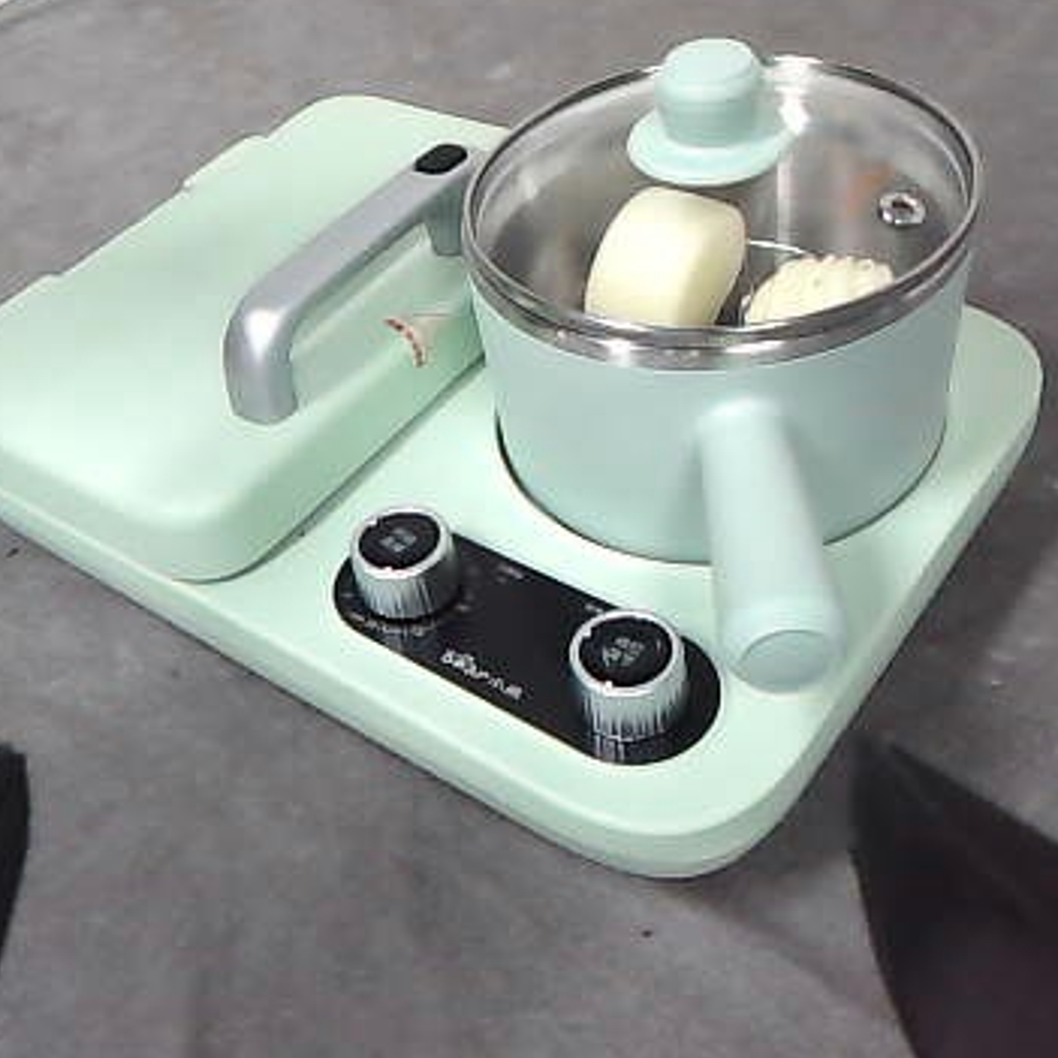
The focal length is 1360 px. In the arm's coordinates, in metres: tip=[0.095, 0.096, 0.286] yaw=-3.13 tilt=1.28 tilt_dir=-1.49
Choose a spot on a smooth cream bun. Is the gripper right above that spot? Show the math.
Smooth cream bun: at (661, 260)
Going straight down, the gripper lands: below the picture
Gap right in the picture ≈ 0.046 m
Gap up in the picture ≈ 0.309 m
Picture right, in the arm's axes = (cos(yaw), sin(yaw)) = (cos(-3.13), sin(-3.13)) = (-1.000, -0.012)
Picture up, in the arm's axes = (-sin(yaw), cos(yaw)) = (0.012, -1.000)
Move = gap right × picture right + gap up × picture up = 0.046 × (-1.000, -0.012) + 0.309 × (0.012, -1.000) = (-0.042, -0.310) m
New position = tip + move = (0.095, 0.096) + (-0.042, -0.310) = (0.053, -0.214) m
Length of the move = √((-0.042)² + (-0.310)²) = 0.313 m
Lined up (within 0.02 m)? 0.313 ≥ 0.02, so no
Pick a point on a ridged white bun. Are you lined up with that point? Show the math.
Ridged white bun: at (818, 287)
Going straight down, the gripper lands: below the picture
Gap right in the picture ≈ 0.088 m
Gap up in the picture ≈ 0.277 m
Picture right, in the arm's axes = (cos(yaw), sin(yaw)) = (cos(-3.13), sin(-3.13)) = (-1.000, -0.012)
Picture up, in the arm's axes = (-sin(yaw), cos(yaw)) = (0.012, -1.000)
Move = gap right × picture right + gap up × picture up = 0.088 × (-1.000, -0.012) + 0.277 × (0.012, -1.000) = (-0.085, -0.278) m
New position = tip + move = (0.095, 0.096) + (-0.085, -0.278) = (0.010, -0.182) m
Length of the move = √((-0.085)² + (-0.278)²) = 0.291 m
Lined up (within 0.02 m)? 0.291 ≥ 0.02, so no
